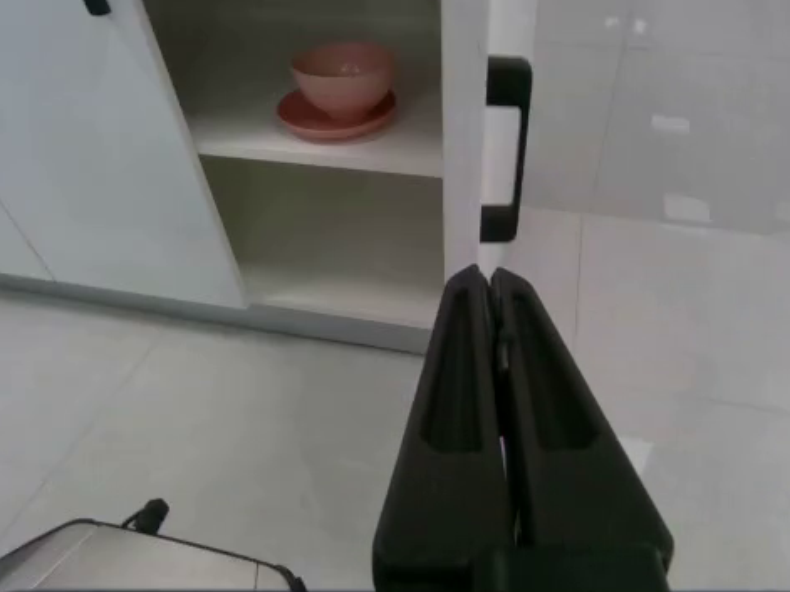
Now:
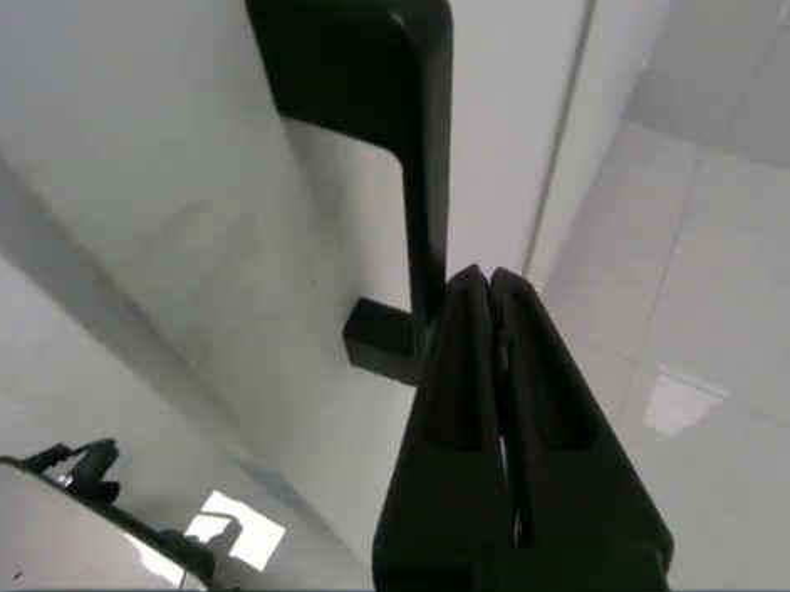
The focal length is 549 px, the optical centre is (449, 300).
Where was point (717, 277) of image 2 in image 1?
[618, 305]
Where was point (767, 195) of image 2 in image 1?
[639, 240]
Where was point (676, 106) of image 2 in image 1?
[554, 189]
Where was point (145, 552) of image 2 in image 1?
[218, 565]
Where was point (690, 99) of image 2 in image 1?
[562, 182]
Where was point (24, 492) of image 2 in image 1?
[104, 541]
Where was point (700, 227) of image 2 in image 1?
[595, 272]
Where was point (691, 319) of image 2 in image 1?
[607, 339]
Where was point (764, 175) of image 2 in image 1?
[632, 227]
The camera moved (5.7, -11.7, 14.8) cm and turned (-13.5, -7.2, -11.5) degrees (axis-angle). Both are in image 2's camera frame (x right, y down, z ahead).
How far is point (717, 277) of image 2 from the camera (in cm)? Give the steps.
Same point in image 1: (618, 305)
Lens distortion: small
Corrected for the turn = (618, 305) rotated by (13.5, 7.2, 11.5) degrees = (710, 215)
Shift in y = 215 - 277 = -62 px
Pixels from centre = 215 - 300 = -85 px
Depth = (focal length * move down - pixels from centre * move ahead) / shift = (549 * (-11.7) - (-85) * 14.8) / (-62) = (-6423.3 - (-1258)) / (-62) = -5165.3 / (-62) = 83.3 cm
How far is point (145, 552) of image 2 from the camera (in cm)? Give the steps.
Same point in image 1: (218, 565)
Lens distortion: small
Corrected for the turn = (218, 565) rotated by (13.5, 7.2, 11.5) degrees = (278, 374)
Shift in y = 374 - 552 = -178 px
Pixels from centre = 374 - 300 = 74 px
Depth = (focal length * move down - pixels from centre * move ahead) / shift = (549 * (-11.7) - 74 * 14.8) / (-178) = (-6423.3 - 1095.2) / (-178) = -7518.5 / (-178) = 42.2 cm
